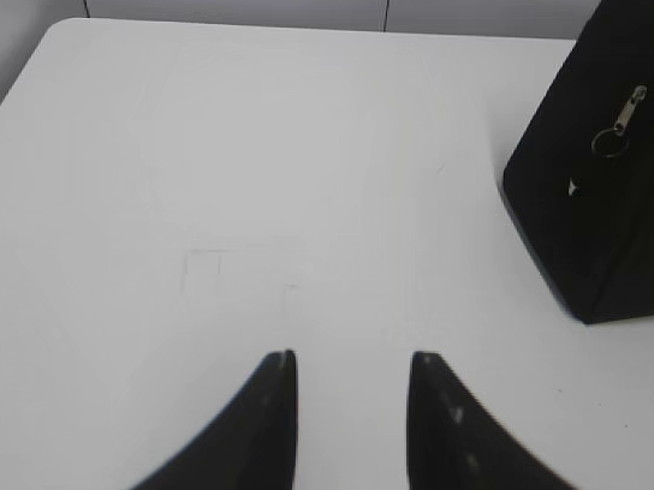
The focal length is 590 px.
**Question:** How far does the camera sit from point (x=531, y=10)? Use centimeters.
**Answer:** 77.3 cm

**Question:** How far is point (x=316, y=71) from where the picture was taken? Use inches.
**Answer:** 26.2 in

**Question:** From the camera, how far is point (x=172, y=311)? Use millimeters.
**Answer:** 443 mm

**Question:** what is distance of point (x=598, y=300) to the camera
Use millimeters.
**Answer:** 399 mm

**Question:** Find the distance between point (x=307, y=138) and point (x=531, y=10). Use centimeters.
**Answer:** 40.3 cm

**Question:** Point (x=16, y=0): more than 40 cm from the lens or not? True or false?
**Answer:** true

